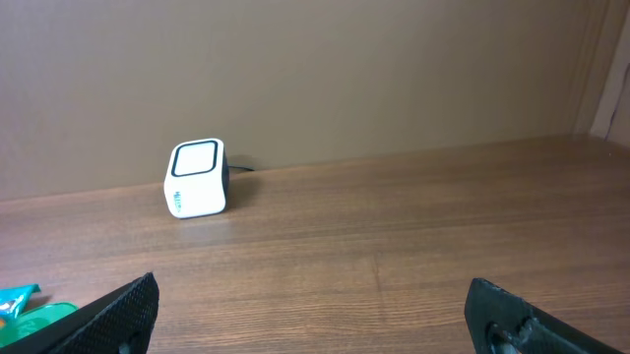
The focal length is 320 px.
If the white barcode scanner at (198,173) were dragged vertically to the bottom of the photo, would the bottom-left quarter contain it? yes
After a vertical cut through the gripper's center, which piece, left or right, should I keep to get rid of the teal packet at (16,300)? right
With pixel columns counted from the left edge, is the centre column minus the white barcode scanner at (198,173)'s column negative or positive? positive
